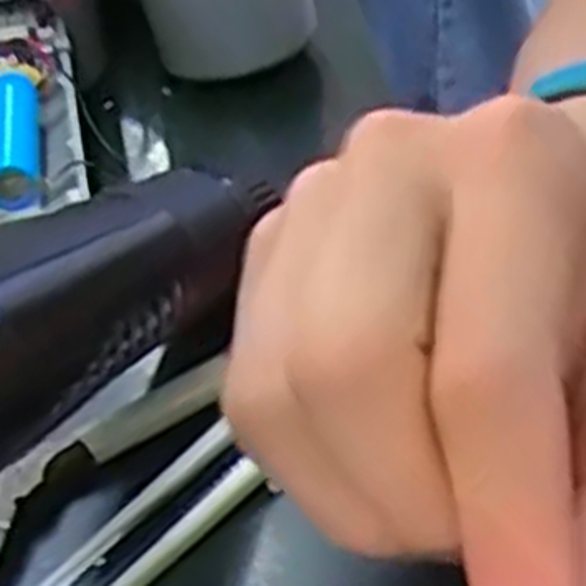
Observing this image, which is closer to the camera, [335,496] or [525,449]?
[525,449]

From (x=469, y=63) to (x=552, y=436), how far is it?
741 millimetres

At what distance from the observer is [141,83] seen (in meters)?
0.406

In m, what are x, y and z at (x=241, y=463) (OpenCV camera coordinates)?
(-0.011, 0.038, 0.262)

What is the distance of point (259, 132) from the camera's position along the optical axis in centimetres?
40.7

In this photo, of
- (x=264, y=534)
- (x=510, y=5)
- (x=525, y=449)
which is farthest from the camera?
(x=510, y=5)

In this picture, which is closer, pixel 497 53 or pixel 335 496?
pixel 335 496

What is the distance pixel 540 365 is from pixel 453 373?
0.48 inches

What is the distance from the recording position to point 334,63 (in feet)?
1.389

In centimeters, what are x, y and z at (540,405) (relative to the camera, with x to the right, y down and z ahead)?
(3.3, 1.5, 15.7)

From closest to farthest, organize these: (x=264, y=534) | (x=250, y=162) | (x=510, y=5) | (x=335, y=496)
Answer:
(x=335, y=496) → (x=264, y=534) → (x=250, y=162) → (x=510, y=5)

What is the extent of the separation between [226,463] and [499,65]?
668mm

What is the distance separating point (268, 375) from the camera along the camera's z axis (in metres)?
0.172

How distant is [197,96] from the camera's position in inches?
15.63

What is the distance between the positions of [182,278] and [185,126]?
0.468ft

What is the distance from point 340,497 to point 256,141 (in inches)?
9.63

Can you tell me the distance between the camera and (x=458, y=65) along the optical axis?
2.851 feet

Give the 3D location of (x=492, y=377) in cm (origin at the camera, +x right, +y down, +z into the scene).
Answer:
(2.7, 1.1, 15.6)

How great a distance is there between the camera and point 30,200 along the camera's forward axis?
0.315 m

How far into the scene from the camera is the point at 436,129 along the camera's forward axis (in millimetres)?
182

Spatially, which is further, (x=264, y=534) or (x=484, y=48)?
(x=484, y=48)

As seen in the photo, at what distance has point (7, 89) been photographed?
1.126 ft
